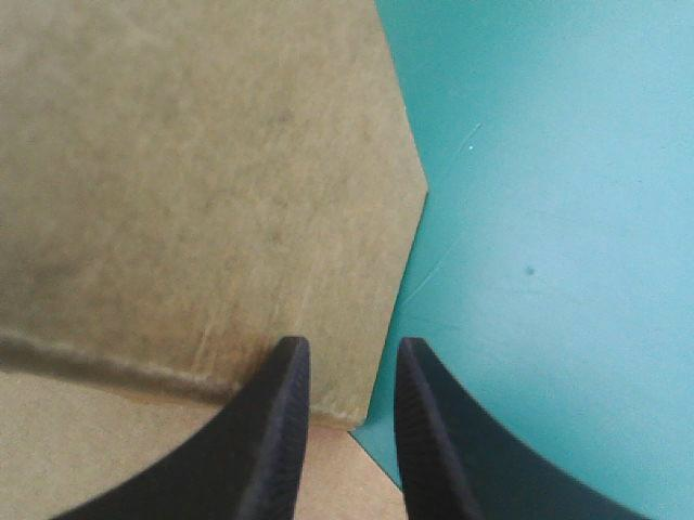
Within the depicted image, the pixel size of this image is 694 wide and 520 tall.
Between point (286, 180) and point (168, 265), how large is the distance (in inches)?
1.43

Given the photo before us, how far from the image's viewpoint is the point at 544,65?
232 mm

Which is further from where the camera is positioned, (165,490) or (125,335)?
(125,335)

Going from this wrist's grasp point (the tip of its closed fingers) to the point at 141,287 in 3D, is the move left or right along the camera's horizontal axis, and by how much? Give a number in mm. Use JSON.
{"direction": "left", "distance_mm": 34}

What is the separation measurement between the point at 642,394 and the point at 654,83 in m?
0.12

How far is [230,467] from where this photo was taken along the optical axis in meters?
0.07

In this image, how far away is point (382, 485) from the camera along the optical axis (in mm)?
201

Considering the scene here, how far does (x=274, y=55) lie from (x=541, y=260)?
5.68 inches

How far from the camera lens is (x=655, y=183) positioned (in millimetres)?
206

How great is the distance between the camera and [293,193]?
12.2cm

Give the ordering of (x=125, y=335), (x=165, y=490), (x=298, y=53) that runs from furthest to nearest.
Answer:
1. (x=298, y=53)
2. (x=125, y=335)
3. (x=165, y=490)

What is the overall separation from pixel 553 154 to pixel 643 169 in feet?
0.11

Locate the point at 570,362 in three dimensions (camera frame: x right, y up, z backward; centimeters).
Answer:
(8.2, -4.6, -19.6)

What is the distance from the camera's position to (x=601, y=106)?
220 millimetres

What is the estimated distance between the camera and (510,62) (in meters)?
0.24

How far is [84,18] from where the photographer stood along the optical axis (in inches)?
2.84

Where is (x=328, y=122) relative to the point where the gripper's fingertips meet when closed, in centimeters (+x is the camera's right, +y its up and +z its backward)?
(-0.6, 5.9, -0.6)

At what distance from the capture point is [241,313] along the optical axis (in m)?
0.11

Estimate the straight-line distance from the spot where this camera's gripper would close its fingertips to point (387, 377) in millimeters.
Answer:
93

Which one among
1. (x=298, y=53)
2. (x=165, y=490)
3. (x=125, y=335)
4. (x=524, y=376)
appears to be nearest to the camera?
(x=165, y=490)

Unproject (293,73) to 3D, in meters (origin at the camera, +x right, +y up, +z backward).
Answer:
(-0.011, 0.034, -0.111)

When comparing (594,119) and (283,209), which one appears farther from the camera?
(594,119)

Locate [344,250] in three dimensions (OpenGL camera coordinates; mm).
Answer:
(0, -5, -154)

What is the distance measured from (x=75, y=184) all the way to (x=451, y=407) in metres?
0.07

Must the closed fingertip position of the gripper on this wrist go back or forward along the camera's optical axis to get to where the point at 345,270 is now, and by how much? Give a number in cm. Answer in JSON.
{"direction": "forward", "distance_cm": 3.6}

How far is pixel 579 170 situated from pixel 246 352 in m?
0.16
